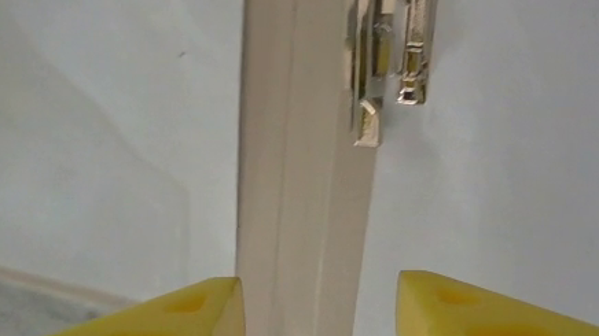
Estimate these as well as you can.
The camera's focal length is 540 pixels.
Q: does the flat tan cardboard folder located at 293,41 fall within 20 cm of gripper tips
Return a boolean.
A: True
